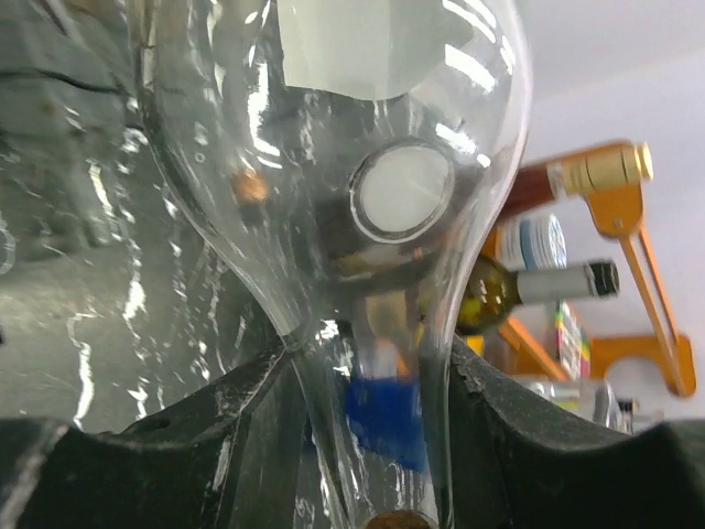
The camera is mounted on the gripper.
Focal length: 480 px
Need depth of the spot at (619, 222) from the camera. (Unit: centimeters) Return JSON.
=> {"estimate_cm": 40.7}
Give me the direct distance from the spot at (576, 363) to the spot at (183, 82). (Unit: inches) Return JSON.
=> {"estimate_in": 28.7}
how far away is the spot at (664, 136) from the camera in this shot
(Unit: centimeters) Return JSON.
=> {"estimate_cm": 80.5}
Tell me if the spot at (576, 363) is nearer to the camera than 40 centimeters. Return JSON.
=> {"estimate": false}
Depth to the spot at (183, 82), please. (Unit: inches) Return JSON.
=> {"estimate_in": 3.5}
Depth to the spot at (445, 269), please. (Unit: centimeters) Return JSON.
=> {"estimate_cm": 10.3}
